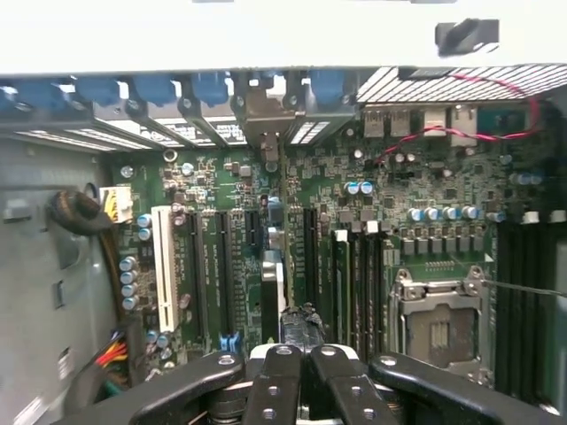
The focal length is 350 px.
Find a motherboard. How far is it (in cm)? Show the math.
Location: (375, 243)
Endpoints: (119, 231), (497, 247)
Span in the image = sqrt((497 - 119)**2 + (247 - 231)**2) = 378 px
Physical span ~ 27.5 cm
Distance = focal length * physical span / span in the image = 350 * 27.5 / 378 = 25.5 cm
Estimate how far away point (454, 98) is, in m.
0.207
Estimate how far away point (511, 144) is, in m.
0.251
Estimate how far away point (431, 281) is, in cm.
25.6
